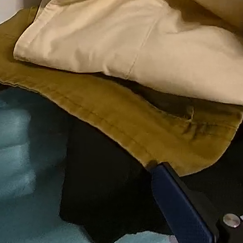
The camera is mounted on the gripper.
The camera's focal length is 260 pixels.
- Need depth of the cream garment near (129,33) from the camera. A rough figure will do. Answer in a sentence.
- The cream garment near (129,33) has a depth from the camera of 144 mm.
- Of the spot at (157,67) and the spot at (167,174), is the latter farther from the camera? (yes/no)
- No.
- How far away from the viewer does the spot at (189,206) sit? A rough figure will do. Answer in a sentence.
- The distance from the camera to the spot at (189,206) is 90 mm.
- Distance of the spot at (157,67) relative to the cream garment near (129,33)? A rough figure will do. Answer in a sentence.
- The segment joining the cream garment near (129,33) and the spot at (157,67) has a length of 26 mm.
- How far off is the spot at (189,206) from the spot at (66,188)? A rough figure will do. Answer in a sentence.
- The distance from the spot at (66,188) to the spot at (189,206) is 71 mm.
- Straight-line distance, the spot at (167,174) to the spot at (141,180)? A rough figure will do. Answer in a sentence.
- The estimated distance from the spot at (141,180) to the spot at (167,174) is 24 mm.
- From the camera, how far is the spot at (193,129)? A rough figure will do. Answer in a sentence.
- In camera coordinates, the spot at (193,129) has a depth of 152 mm.
